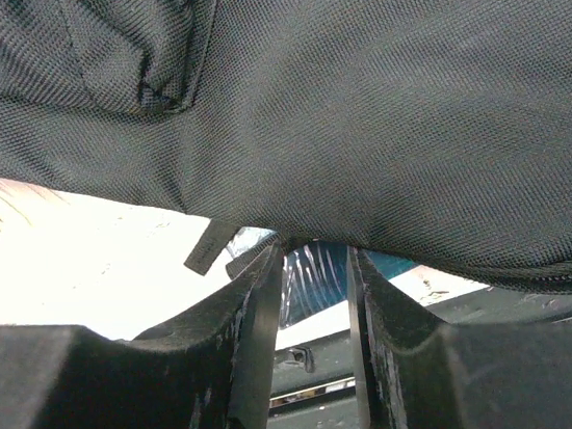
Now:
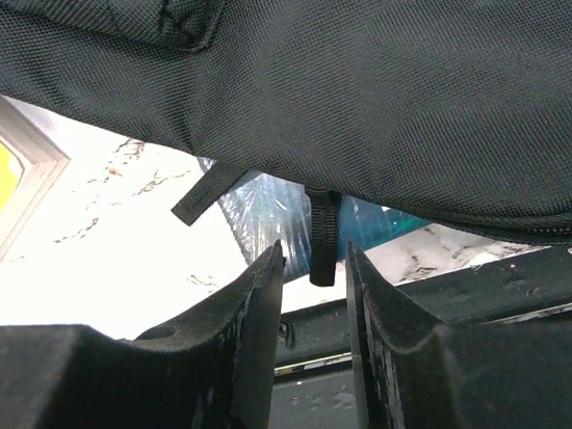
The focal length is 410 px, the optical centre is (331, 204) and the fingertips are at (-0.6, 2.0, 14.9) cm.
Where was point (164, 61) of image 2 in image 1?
[149, 125]
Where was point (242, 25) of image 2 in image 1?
[223, 84]
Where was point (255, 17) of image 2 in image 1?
[235, 76]
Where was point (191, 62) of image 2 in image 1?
[176, 123]
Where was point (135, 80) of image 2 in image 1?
[121, 147]
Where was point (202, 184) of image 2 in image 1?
[206, 237]
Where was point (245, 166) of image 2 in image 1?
[239, 224]
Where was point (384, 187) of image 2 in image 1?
[378, 235]
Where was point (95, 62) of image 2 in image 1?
[79, 135]
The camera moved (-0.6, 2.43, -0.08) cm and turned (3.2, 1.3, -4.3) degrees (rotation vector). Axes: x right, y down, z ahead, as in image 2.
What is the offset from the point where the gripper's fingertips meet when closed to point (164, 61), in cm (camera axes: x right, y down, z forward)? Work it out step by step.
In image 1: (149, 125)
Lens distortion: small
Corrected for the turn = (149, 125) rotated by (-3.2, -1.3, 4.3) degrees = (145, 134)
Parallax in y = 134 − 61 = 73 px
Pixels from centre = 134 − 204 = -70 px
Depth = (focal length × move down − pixels from centre × move ahead) ÷ parallax = (410 × 2.43 − (-70) × (-0.08)) ÷ 73 = (996.3 − 5.6) ÷ 73 = 990.7 ÷ 73 = 13.6 cm
Right of the camera = (x − centre x) × depth ÷ focal length = (164 − 331) × 13.6 ÷ 410 = -5.5 cm
Down from the camera = (y − centre y) × depth ÷ focal length = (61 − 204) × 13.6 ÷ 410 = -4.7 cm
From the fingertips = (right, down, depth) − fingertips = (-5.5, -4.7, 13.6) − (-0.6, 2.0, 14.9) = (-4.9, -6.7, -1.3) cm
Between the fingers? no
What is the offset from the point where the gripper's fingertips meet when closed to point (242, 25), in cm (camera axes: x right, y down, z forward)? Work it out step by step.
In image 1: (223, 84)
Lens distortion: small
Corrected for the turn = (223, 84) rotated by (-3.2, -1.3, 4.3) degrees = (223, 100)
Parallax in y = 100 − 25 = 75 px
Pixels from centre = 100 − 204 = -104 px
Depth = (focal length × move down − pixels from centre × move ahead) ÷ parallax = (410 × 2.43 − (-104) × (-0.08)) ÷ 75 = (996.3 − 8.32) ÷ 75 = 987.98 ÷ 75 = 13.2 cm
Right of the camera = (x − centre x) × depth ÷ focal length = (242 − 331) × 13.2 ÷ 410 = -2.9 cm
Down from the camera = (y − centre y) × depth ÷ focal length = (25 − 204) × 13.2 ÷ 410 = -5.8 cm
From the fingertips = (right, down, depth) − fingertips = (-2.9, -5.8, 13.2) − (-0.6, 2.0, 14.9) = (-2.3, -7.8, -1.7) cm
Between the fingers? no
